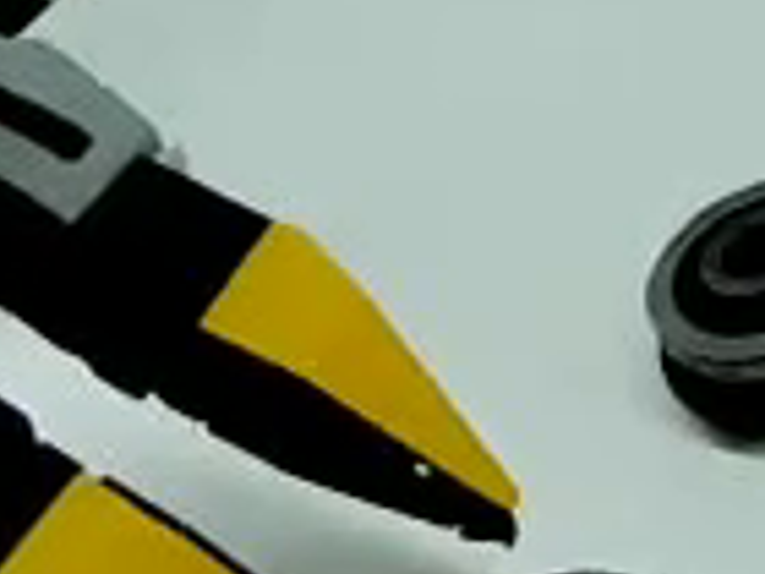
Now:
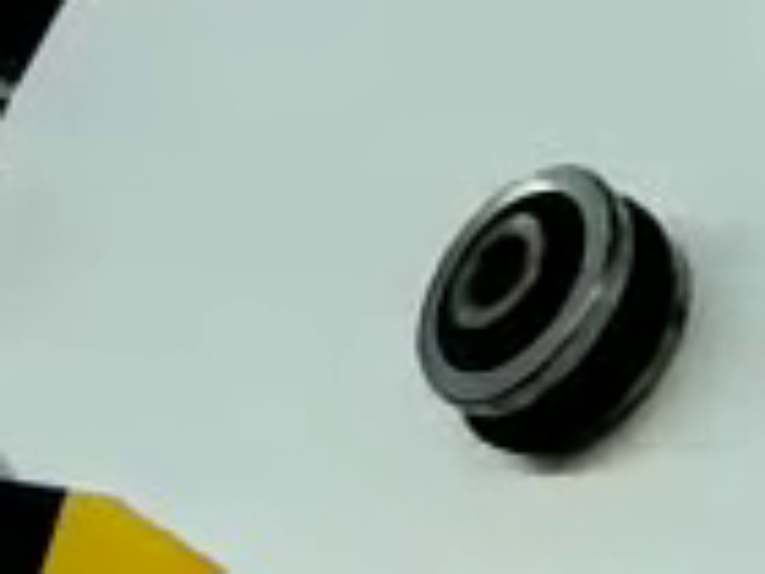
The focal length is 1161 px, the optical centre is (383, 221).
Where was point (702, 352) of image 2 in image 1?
out of view
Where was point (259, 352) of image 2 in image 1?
[419, 237]
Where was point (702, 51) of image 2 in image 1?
out of view
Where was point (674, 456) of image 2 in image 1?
out of view
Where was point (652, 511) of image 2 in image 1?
out of view
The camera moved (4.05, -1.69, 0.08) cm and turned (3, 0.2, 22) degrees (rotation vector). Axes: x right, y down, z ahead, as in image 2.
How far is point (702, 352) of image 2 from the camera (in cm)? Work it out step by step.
Match in image 1: out of view, so can't triangulate
Depth ≈ 16.3 cm
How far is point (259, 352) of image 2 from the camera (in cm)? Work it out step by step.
Match in image 1: (419, 237)
Lens distortion: small
With the camera's turn undone = (419, 237) rotated by (-3, -0.2, -22) degrees = (430, 282)
Disparity in x = 430 - 259 = 171 px
Pixels from centre = 430 - 383 = 47 px
Depth = (focal length · move right - pixels from centre · move ahead) / disparity = (1161 · 4.05 - 47 · 0.08) / 171 = (4702.05 - 3.76) / 171 = 4698.29 / 171 = 27.5 cm
